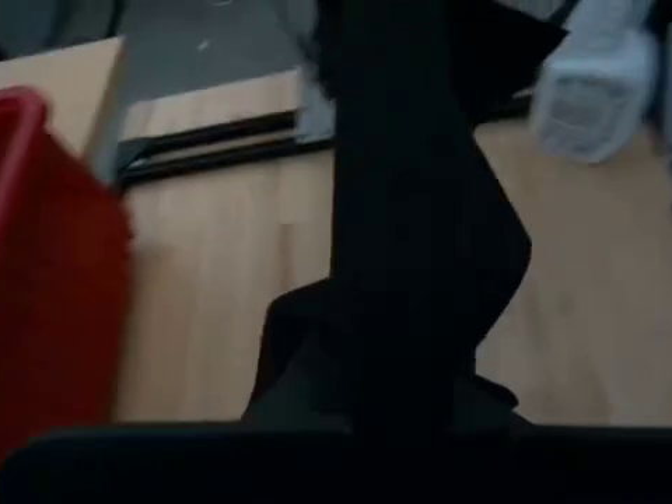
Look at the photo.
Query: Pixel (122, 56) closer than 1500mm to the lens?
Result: yes
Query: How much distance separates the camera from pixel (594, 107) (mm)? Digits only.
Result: 496
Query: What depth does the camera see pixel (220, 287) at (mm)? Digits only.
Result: 571
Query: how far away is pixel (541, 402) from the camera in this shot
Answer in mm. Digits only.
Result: 442
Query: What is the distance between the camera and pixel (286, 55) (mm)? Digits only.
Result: 2095
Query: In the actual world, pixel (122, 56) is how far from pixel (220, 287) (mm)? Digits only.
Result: 537
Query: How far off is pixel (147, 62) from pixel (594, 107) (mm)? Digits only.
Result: 2322
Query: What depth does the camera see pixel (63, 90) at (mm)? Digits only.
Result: 783
